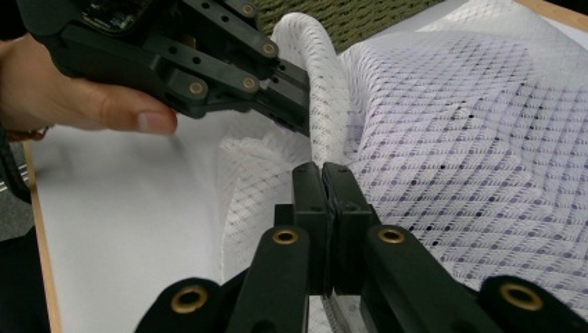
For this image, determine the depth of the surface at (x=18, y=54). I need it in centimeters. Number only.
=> 15.3
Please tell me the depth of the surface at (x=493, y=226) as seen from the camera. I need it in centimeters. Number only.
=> 12.3
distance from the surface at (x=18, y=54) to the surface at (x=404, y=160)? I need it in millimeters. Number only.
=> 196
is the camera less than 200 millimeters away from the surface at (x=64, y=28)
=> Yep.
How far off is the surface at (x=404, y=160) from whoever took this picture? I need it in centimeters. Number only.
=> 12.6
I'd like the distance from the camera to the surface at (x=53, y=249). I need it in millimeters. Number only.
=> 207
